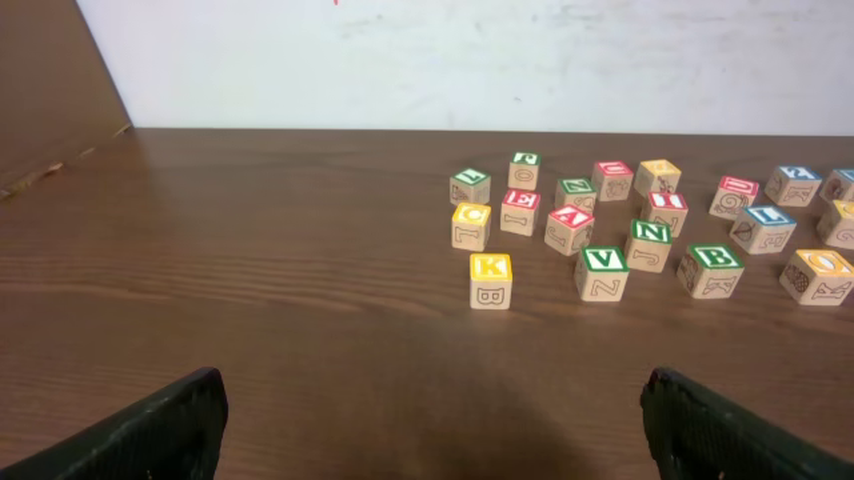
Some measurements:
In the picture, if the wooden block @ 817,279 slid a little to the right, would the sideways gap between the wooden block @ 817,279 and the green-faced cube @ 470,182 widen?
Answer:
yes
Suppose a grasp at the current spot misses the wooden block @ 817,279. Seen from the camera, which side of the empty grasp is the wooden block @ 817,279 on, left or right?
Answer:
right
